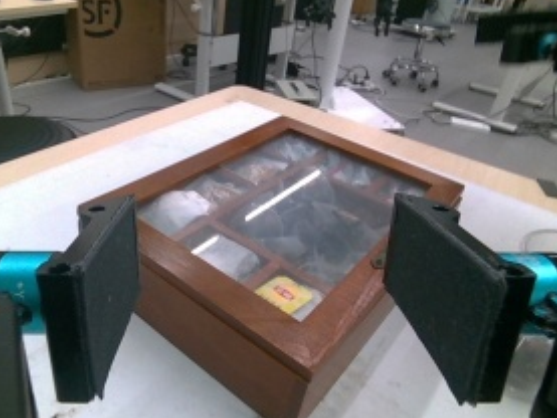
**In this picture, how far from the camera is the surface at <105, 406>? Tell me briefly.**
23.5 centimetres or so.

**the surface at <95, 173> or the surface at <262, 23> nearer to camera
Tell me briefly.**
the surface at <95, 173>

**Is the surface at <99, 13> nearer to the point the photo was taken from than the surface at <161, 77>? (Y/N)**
Y

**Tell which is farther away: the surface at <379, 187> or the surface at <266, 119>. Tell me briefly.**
It's the surface at <266, 119>.

